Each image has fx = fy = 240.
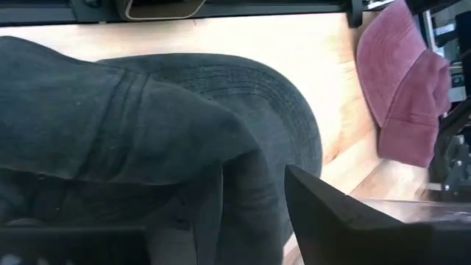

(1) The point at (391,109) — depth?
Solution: Roughly 0.307 metres from the viewpoint.
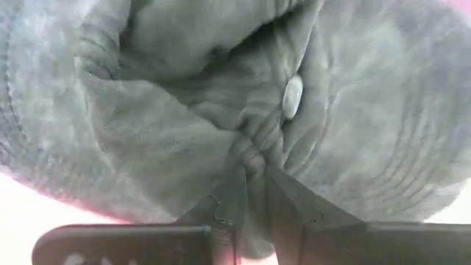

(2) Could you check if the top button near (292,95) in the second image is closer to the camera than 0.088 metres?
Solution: no
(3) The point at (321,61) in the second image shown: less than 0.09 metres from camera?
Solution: no
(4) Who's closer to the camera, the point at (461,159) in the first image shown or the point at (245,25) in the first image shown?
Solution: It looks like the point at (245,25) in the first image shown is nearer.
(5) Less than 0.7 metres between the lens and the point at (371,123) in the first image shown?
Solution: yes
